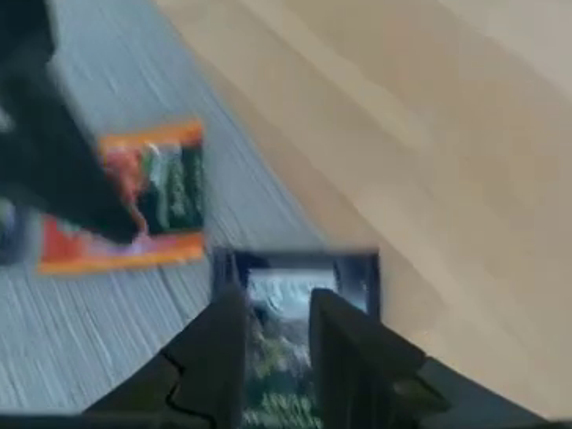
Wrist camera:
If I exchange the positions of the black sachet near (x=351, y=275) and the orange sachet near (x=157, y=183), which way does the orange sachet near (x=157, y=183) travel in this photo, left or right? Right.
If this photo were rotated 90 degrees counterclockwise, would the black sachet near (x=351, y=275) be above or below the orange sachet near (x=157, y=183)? Above.
